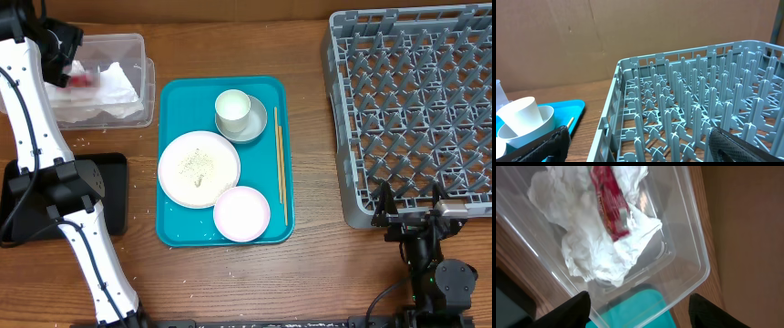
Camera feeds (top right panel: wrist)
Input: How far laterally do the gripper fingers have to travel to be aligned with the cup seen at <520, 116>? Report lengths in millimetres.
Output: left: 271mm
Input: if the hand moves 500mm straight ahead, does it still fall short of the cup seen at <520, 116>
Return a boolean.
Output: false
